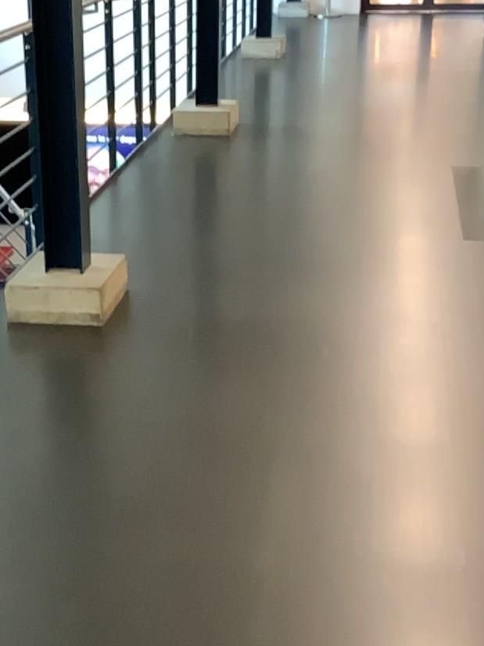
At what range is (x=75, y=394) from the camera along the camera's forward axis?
4022 mm

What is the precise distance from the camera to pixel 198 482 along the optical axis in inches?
135

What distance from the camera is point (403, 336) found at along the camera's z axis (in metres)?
4.55

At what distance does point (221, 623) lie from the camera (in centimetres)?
274

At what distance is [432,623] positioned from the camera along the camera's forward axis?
109 inches

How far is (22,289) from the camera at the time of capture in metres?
4.82
